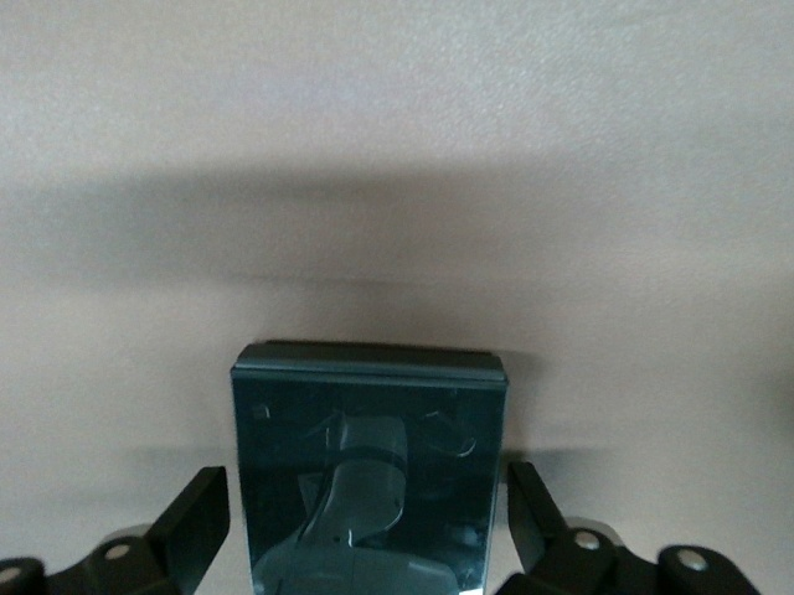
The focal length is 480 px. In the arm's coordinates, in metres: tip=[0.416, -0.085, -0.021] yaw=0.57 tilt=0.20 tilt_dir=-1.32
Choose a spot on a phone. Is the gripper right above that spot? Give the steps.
Phone: at (369, 479)
Spot straight below the gripper: (368, 474)
Gap right in the image ≈ 0.004 m
Gap up in the image ≈ 0.021 m
Image right, in the arm's axes = (cos(yaw), sin(yaw)) = (cos(0.57), sin(0.57)) = (0.842, 0.540)
Image up, in the arm's axes = (-sin(yaw), cos(yaw)) = (-0.540, 0.842)
Move = gap right × image right + gap up × image up = 0.004 × (0.842, 0.540) + 0.021 × (-0.540, 0.842) = (-0.008, 0.020) m
New position = tip + move = (0.416, -0.085) + (-0.008, 0.020) = (0.408, -0.065) m
Length of the move = √((-0.008)² + 0.020²) = 0.022 m
Lined up (within 0.02 m)? 0.022 ≥ 0.02, so no
